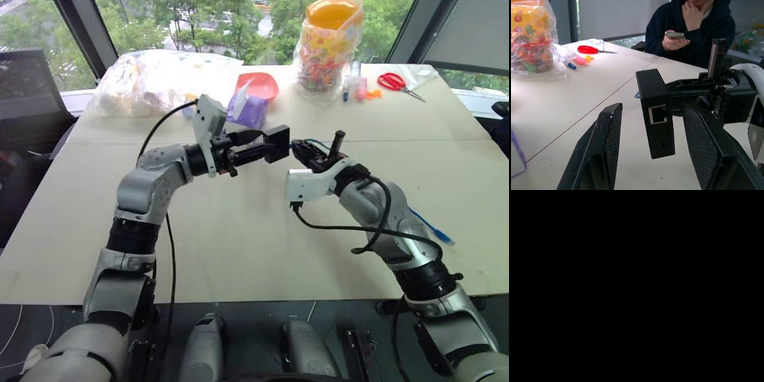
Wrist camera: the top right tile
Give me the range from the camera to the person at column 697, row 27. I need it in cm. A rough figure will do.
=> 71 cm.
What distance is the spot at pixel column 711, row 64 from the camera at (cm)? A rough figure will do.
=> 15 cm.
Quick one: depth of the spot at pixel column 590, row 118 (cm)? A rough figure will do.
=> 30 cm.
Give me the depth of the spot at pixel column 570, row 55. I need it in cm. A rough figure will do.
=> 48 cm.
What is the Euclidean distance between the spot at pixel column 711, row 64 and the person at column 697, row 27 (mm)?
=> 661 mm.
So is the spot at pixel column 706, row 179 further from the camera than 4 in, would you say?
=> No.
